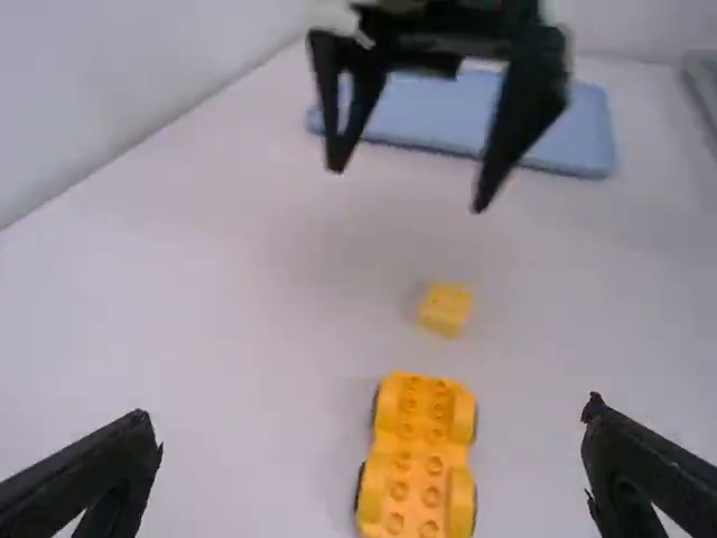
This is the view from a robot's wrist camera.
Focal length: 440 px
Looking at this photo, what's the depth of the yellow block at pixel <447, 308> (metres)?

0.32 metres.

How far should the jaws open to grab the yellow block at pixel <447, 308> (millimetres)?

Maybe 36 millimetres.

